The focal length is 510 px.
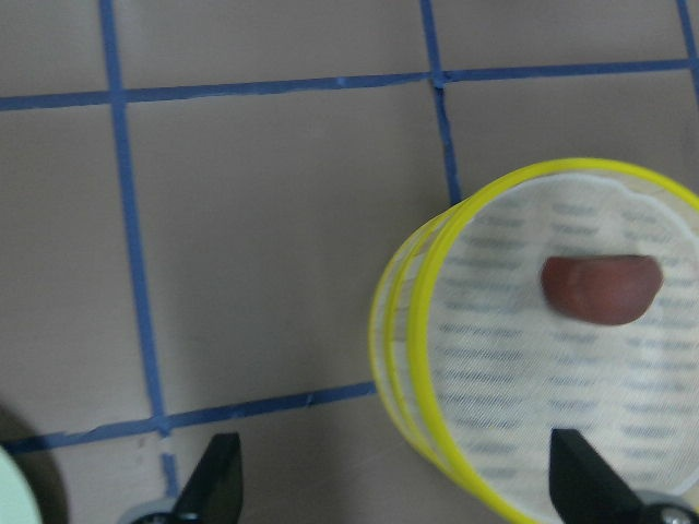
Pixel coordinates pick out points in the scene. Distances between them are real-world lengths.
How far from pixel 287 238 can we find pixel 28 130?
216 mm

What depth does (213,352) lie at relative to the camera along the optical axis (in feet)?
1.339

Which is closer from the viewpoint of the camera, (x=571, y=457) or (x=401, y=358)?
(x=571, y=457)

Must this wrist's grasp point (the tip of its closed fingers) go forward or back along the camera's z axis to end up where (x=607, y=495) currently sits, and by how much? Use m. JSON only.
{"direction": "back", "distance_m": 0.047}

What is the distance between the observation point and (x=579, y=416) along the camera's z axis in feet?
1.085

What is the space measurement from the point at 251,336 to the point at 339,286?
0.270 feet

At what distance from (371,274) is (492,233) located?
128mm

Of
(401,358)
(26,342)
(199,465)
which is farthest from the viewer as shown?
(26,342)

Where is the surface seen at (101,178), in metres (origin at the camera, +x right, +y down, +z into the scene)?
(-0.199, -0.065, 0.396)

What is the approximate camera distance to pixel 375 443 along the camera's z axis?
1.364 feet

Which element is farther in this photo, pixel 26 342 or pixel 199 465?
pixel 26 342

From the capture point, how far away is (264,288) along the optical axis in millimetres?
413

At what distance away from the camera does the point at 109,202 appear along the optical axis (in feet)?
1.301

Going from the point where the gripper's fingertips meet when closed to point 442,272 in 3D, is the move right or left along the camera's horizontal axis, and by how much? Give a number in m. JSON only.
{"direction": "right", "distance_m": 0.044}

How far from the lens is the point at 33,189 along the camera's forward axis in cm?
39.2

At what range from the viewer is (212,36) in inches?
15.91

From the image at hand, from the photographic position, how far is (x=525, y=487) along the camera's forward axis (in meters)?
0.301

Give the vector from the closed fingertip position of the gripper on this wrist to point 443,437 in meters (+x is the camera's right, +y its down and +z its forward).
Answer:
(0.037, 0.038, 0.115)

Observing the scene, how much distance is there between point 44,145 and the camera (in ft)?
1.285

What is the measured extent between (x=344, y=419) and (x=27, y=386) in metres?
0.246

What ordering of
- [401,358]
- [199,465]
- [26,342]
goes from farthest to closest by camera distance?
[26,342], [401,358], [199,465]

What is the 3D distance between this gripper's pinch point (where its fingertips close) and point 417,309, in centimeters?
12.2

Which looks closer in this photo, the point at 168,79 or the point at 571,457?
the point at 571,457

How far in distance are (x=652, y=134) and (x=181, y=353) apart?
1.462 ft

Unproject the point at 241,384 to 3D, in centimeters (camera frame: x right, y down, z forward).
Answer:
(-9.2, 10.1, 41.3)

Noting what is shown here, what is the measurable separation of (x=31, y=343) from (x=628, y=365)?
1.418ft

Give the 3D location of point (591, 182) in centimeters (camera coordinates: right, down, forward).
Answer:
(15.2, -5.0, 32.3)
